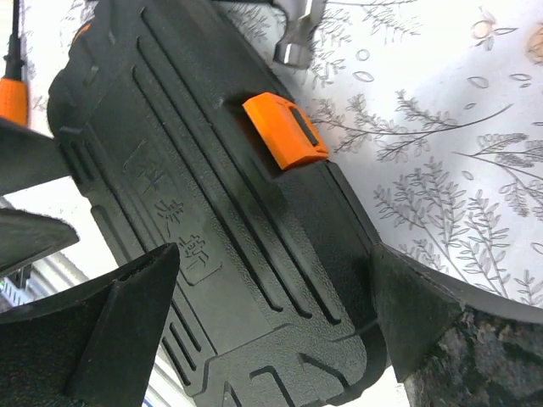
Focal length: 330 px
Prompt: First claim: the flipped-out orange latch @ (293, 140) is not nearer the camera than the orange handle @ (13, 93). Second claim: the orange handle is not nearer the camera than the flipped-out orange latch. Which is accurate, the second claim or the first claim?
Response: The second claim

Prompt: If the camera turned away from the orange handle by mistake, from which edge of the view would the orange handle leave, right or left?
Response: Left

Prompt: As a shutter curtain closes across the frame starting from the right, which is hidden last, the orange handle or the flipped-out orange latch?
Response: The orange handle

Prompt: If an editor dragged the two together until they overlapped, respecting occlusion by depth, which of the orange handle or the flipped-out orange latch would stay fully visible?
Response: The flipped-out orange latch

